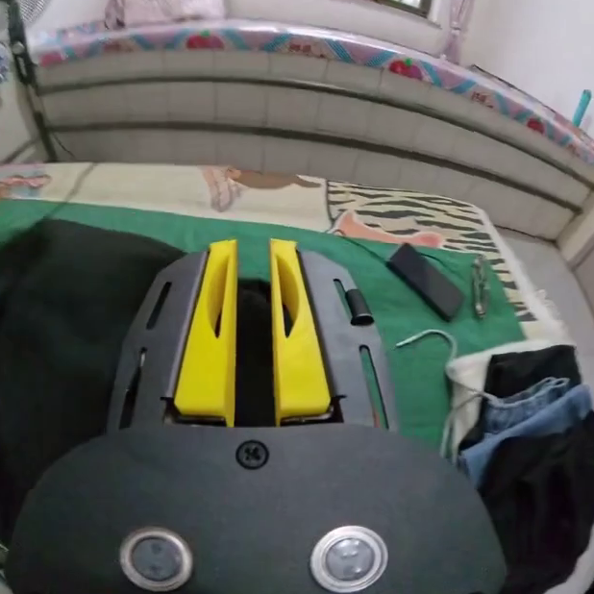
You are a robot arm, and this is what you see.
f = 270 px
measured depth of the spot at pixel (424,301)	52.3 cm.
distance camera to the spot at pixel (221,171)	67.4 cm.
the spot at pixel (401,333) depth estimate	47.8 cm.
